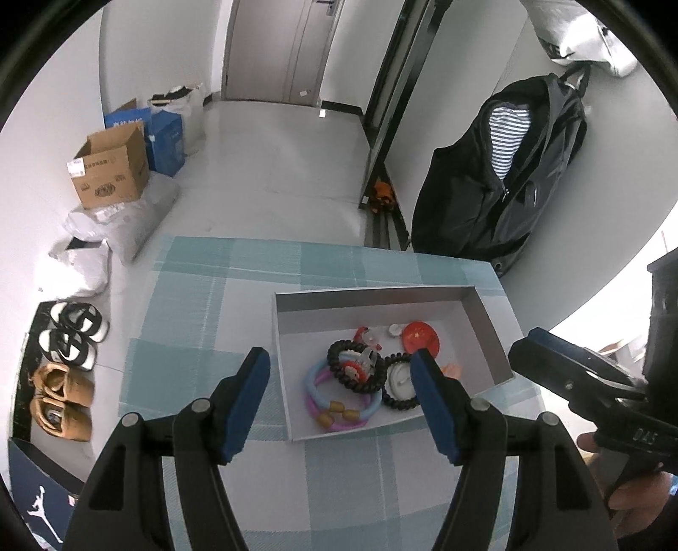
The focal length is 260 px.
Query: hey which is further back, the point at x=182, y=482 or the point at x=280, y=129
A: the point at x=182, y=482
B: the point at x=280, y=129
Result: B
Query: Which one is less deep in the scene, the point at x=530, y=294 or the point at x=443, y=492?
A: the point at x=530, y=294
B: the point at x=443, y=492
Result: B
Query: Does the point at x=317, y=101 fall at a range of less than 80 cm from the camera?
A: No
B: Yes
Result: A
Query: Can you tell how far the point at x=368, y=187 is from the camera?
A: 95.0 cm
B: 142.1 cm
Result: A
